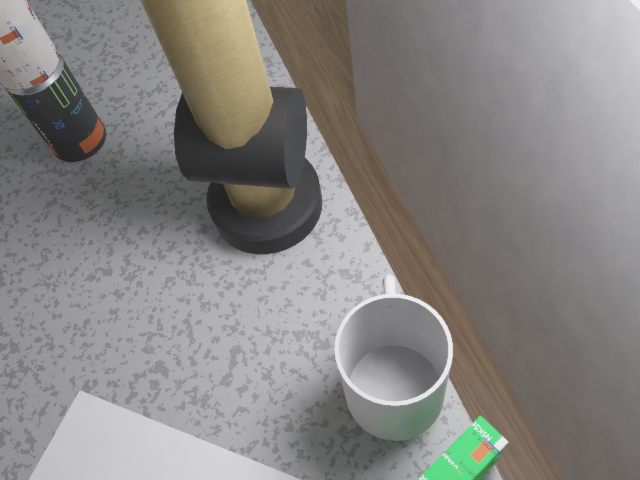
**How far should the jaws open to grab the mug? Reply in plain English.**
In reality, the mug is 11.0 centimetres wide.

**Is the can located at [62, 115] farther from the camera than the mug, or is it the other way around? Reply in plain English.**
Between the mug and the can located at [62, 115], the one that lies farther from the camera is the can.

**Straight-line distance, the can located at [62, 115] to the mug located at [394, 364]? Reply in plain English.**
The Euclidean distance from the can located at [62, 115] to the mug located at [394, 364] measures 43.3 centimetres.

